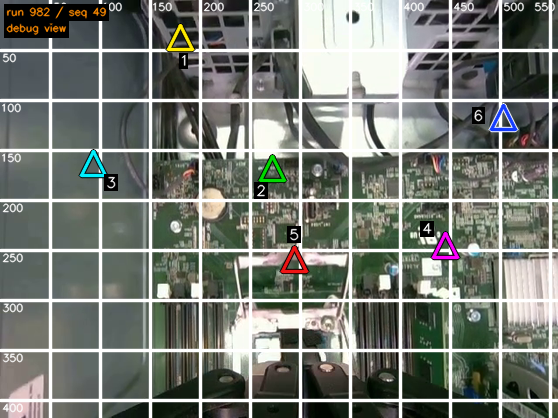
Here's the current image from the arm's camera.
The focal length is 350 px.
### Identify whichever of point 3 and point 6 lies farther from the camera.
Point 6.

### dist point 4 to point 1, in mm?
210 mm.

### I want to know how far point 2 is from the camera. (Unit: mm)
232 mm.

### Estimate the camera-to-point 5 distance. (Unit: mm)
221 mm.

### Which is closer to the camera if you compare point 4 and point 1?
Point 1.

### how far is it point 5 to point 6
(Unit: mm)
184 mm.

